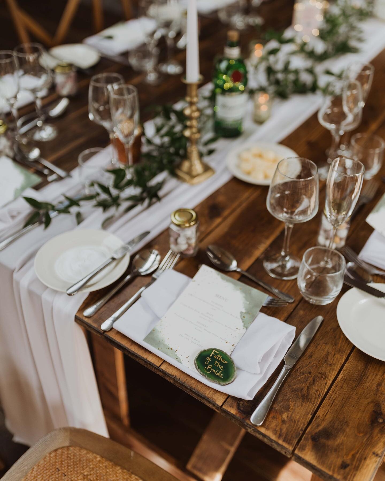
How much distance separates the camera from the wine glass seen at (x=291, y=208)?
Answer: 1144mm.
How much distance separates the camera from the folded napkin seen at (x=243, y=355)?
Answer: 1054mm.
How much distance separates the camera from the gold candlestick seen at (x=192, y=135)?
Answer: 1381mm.
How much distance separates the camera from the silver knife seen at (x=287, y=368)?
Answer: 1053mm.
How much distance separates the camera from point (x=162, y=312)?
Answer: 1119mm.
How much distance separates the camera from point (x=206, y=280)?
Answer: 1164mm.
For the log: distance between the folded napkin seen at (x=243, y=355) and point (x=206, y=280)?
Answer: 160mm.
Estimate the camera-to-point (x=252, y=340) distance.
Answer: 1073mm.
